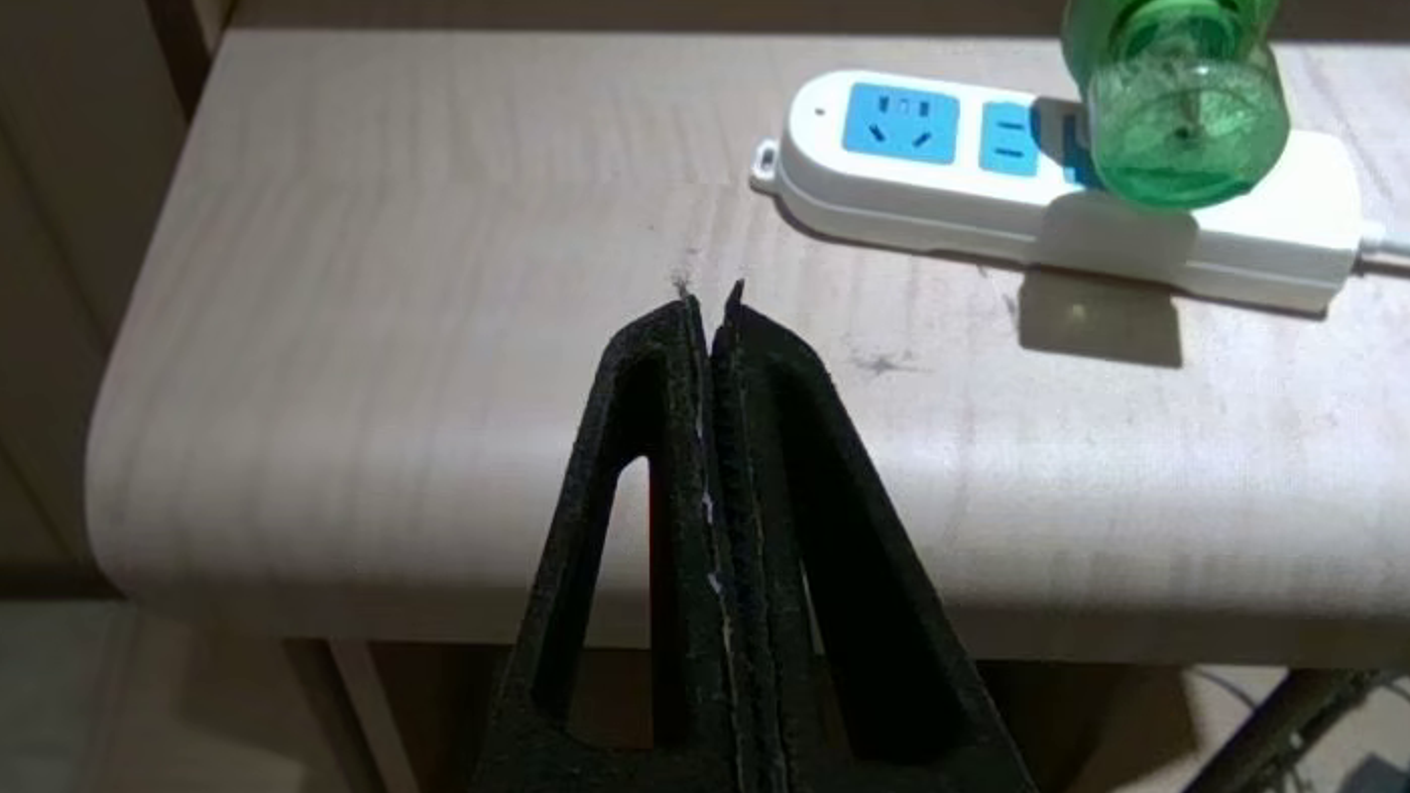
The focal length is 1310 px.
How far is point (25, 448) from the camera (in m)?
1.044
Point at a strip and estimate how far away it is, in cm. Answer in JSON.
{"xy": [912, 198], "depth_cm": 38.9}
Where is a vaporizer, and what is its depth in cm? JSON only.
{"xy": [1181, 57], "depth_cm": 32.6}
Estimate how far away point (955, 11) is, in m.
0.466
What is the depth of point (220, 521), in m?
0.369
